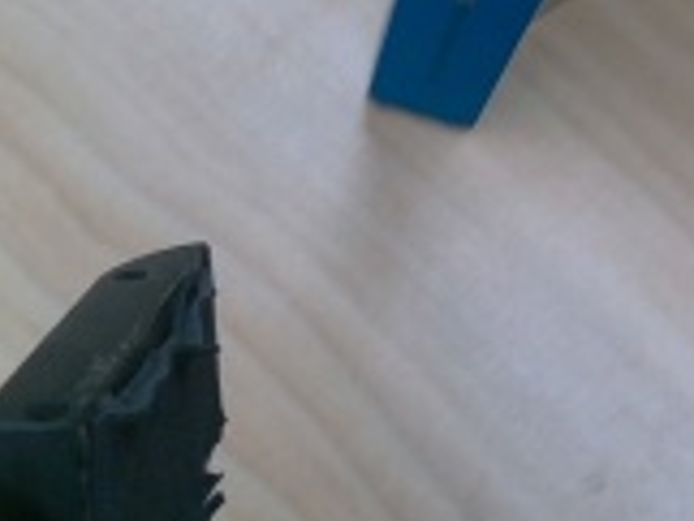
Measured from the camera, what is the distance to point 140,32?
233 mm

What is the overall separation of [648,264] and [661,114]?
44 mm

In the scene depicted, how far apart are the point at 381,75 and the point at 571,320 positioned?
0.073m

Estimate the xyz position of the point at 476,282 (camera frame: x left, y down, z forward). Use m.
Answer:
(-0.031, 0.005, 0.218)

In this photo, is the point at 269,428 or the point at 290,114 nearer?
the point at 269,428

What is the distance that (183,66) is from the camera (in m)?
0.230

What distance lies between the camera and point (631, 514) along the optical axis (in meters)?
0.202

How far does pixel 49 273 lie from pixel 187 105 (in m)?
0.051

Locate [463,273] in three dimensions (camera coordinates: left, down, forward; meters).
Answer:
(-0.028, 0.003, 0.218)

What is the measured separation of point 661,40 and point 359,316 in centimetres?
11.7

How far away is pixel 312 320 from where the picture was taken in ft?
0.691

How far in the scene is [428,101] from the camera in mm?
224

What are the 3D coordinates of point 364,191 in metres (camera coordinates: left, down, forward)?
(-0.004, -0.016, 0.223)

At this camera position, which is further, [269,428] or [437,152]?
[437,152]

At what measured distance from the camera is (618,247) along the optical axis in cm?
22.5

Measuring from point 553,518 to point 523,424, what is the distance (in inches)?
0.83

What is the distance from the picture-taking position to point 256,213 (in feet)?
0.716

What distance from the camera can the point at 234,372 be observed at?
205mm

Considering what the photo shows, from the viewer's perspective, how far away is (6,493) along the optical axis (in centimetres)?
6.7

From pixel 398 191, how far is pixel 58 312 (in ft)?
0.265
